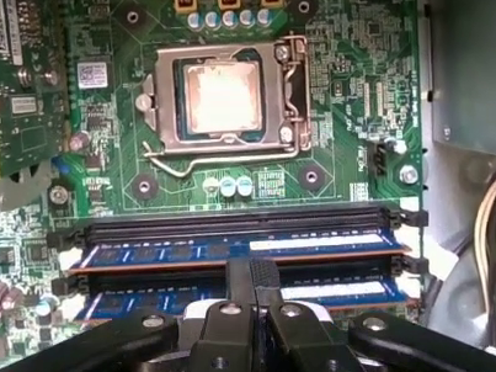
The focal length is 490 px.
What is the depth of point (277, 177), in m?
0.22
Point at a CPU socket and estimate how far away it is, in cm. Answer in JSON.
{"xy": [230, 104], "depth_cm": 21.1}
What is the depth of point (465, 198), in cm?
22.7
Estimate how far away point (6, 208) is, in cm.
16.0
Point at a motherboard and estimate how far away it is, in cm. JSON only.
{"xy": [165, 21], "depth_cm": 21.3}
